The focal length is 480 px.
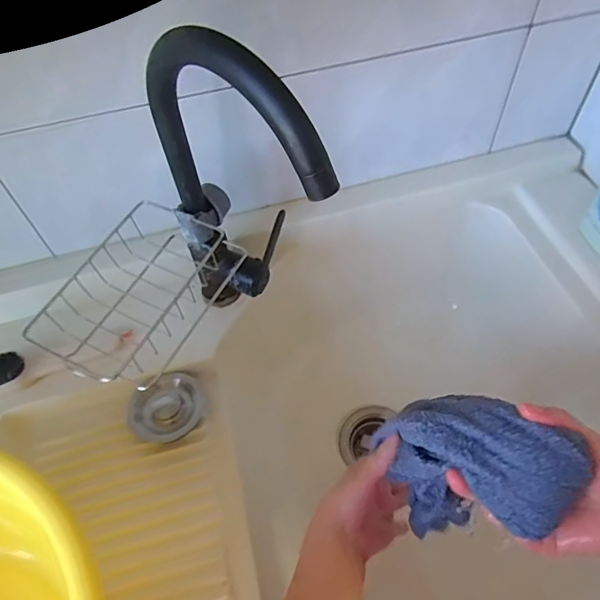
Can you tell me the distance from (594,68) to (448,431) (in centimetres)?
53.4

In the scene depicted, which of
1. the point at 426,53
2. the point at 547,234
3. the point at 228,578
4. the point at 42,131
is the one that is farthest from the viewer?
the point at 547,234

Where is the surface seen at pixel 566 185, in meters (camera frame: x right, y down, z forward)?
(0.372, -0.160, 0.672)

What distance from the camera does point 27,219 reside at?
55.3 centimetres

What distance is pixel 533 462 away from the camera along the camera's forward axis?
0.317 metres

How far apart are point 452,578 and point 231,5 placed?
0.613 metres

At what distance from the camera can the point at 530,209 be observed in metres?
0.653

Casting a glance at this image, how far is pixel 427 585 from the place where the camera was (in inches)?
20.38

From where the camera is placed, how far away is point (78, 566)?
1.008 ft

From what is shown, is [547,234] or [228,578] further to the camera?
[547,234]

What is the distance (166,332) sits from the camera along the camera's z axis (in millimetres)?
446

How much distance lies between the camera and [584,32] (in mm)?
570

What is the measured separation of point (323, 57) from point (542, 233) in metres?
0.361

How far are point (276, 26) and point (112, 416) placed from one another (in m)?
0.462

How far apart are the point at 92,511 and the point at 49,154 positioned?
369 millimetres

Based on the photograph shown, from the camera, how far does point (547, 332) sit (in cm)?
60.0

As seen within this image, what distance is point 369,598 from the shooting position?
1.672 feet

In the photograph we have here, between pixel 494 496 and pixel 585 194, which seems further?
pixel 585 194

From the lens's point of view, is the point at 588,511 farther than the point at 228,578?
No

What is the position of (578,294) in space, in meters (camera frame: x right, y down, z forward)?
(0.335, -0.006, 0.579)

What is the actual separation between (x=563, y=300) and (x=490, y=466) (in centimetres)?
34.2

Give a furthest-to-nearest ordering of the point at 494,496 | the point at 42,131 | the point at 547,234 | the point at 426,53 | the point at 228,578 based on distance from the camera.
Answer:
1. the point at 547,234
2. the point at 426,53
3. the point at 42,131
4. the point at 228,578
5. the point at 494,496

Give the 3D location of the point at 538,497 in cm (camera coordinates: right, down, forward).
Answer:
(15.4, 12.7, 30.9)
